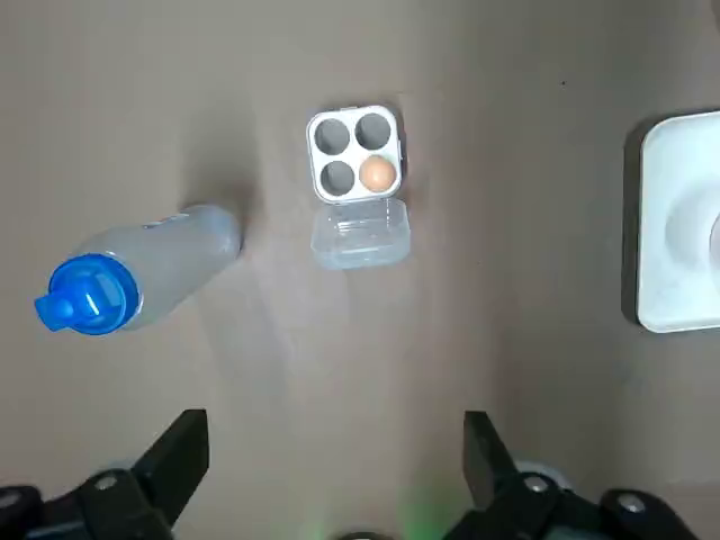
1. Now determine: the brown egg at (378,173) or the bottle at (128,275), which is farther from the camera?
brown egg
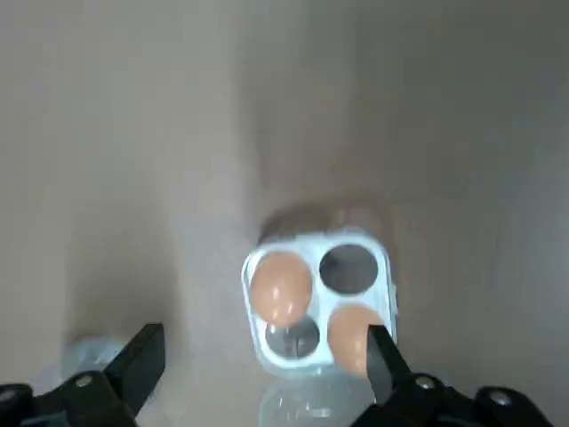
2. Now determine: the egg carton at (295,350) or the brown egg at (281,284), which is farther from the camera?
egg carton
